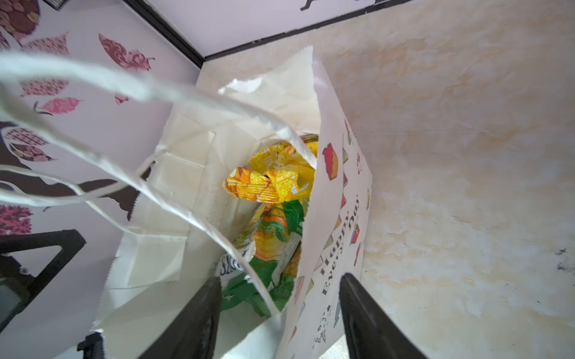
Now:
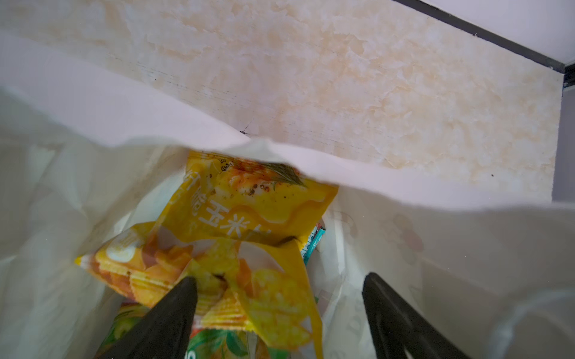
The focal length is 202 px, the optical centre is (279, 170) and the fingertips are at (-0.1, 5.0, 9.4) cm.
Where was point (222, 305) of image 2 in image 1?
[268, 191]
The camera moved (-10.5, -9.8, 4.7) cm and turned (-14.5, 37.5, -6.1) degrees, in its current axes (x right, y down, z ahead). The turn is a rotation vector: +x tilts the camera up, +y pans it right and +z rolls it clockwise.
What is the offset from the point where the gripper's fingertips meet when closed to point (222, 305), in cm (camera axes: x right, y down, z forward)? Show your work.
Match in image 1: (268, 191)
Lens distortion: small
Corrected for the turn = (268, 191) rotated by (14.5, -37.5, 6.1) degrees = (104, 125)
Shift in y = 125 - 305 = -180 px
Pixels from centre = 125 - 170 = -45 px
Depth = (focal length × move down - pixels from centre × move ahead) / shift = (202 × (-9.8) - (-45) × 4.7) / (-180) = (-1979.6 - (-211.5)) / (-180) = -1768.1 / (-180) = 9.8 cm
Right of the camera ≈ -2.8 cm
Down from the camera ≈ 6.2 cm
From the fingertips = (right, down, depth) - fingertips = (-2.8, 6.2, 9.8) - (-0.1, 5.0, 9.4) = (-2.7, 1.2, 0.4) cm
Is that point where the fingertips would close? maybe
